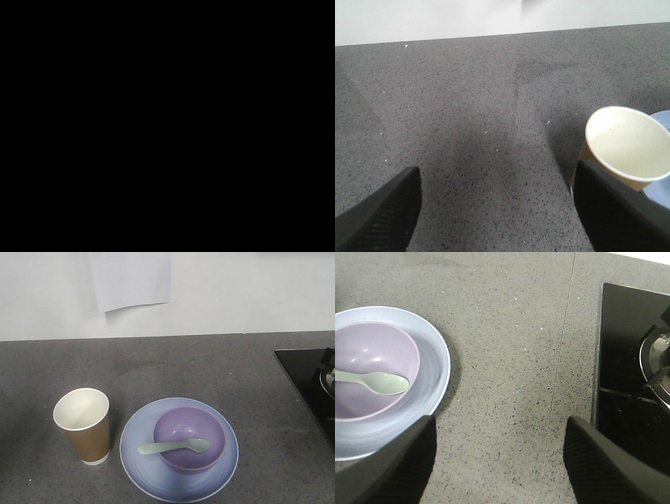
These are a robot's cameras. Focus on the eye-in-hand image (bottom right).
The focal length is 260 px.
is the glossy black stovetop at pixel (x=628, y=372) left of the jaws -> No
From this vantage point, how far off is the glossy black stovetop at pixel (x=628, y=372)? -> It's about 396 millimeters away.
